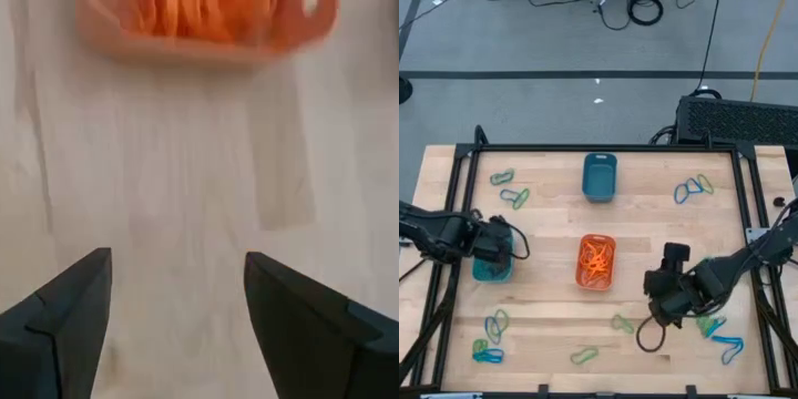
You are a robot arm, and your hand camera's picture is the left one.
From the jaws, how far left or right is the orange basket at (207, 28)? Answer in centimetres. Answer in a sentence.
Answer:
The lateral move that lines the hand up with the orange basket at (207, 28) is 2.6 centimetres right.
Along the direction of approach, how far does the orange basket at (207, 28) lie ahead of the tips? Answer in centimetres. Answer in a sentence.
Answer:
Ignoring sideways offset, the orange basket at (207, 28) is ahead of the fingertips along the tool axis by 14.4 centimetres.
